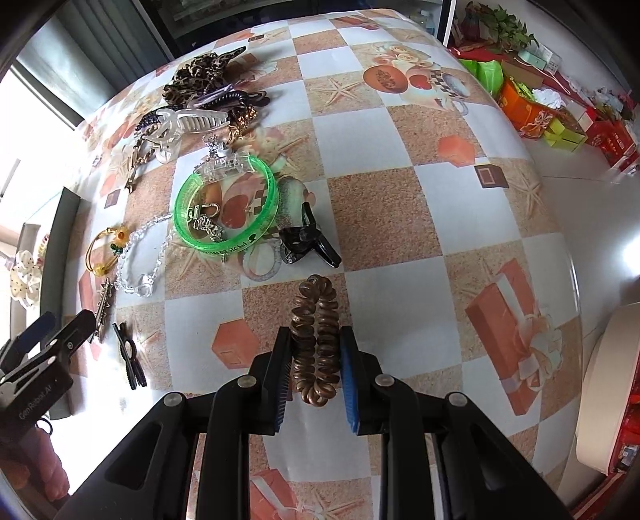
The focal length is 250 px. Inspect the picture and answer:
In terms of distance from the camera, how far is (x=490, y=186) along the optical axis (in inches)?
5.31

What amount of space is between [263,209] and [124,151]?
24.1cm

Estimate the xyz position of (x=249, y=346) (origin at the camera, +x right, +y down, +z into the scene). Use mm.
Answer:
(-39, 45, 142)

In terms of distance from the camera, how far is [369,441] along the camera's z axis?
0.12 metres

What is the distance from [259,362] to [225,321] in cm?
6.6

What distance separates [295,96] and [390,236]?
6.29 inches

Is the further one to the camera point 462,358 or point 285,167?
point 285,167

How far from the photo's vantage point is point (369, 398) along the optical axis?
6.9 cm

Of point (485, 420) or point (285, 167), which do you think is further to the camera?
point (285, 167)

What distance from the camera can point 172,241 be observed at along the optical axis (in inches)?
6.52

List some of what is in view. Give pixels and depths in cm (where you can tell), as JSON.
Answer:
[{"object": "table", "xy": [400, 208], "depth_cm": 14.7}, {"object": "brown spiral hair tie", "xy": [315, 340]}]

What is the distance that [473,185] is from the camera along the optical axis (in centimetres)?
13.8

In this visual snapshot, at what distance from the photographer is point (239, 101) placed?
17.6 centimetres

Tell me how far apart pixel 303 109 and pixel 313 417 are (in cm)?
23.1

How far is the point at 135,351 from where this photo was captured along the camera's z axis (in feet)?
0.49

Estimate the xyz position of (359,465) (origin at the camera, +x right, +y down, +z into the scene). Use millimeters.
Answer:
(28, 118, 116)

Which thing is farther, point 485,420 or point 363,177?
point 363,177

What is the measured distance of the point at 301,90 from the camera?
18.6 cm
